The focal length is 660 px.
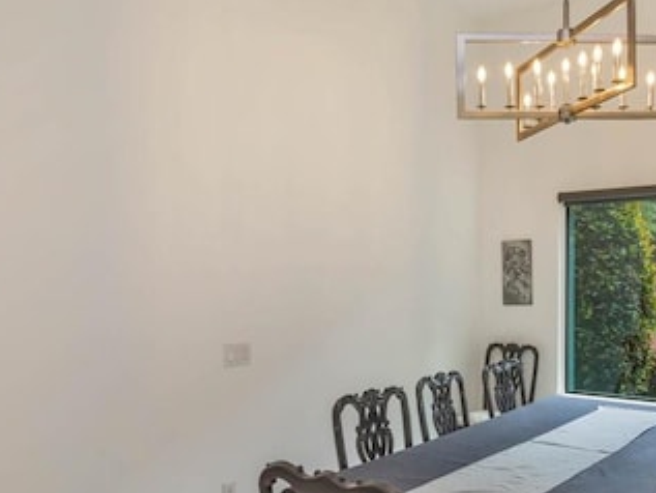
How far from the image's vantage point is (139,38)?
3273 mm

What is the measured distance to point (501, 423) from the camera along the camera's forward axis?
3254 mm

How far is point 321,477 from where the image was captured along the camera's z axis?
5.31 feet

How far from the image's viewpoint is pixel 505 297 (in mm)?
5162

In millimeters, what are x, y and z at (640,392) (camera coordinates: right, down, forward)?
(2313, 1077, 4506)

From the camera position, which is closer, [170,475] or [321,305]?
[170,475]

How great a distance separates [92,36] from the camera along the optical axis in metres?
3.10

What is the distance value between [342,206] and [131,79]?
4.75ft

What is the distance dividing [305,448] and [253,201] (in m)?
1.45

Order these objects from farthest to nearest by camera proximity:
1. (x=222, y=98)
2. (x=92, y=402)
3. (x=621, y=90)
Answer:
(x=222, y=98) > (x=92, y=402) > (x=621, y=90)

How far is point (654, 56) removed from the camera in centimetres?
429

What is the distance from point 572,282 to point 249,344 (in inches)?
107

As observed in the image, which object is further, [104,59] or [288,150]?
[288,150]

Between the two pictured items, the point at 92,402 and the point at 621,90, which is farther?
the point at 92,402

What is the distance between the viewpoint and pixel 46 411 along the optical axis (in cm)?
285

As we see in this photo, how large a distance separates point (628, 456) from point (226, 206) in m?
2.31

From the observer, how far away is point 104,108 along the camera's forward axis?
3124 mm

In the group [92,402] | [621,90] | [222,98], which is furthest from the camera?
[222,98]

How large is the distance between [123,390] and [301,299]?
45.4 inches

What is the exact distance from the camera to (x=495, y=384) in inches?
152

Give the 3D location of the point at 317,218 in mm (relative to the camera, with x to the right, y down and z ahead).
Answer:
(-41, -157, 4031)

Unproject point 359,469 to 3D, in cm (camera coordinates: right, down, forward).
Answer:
(13, 91, 262)

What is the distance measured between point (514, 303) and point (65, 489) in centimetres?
346
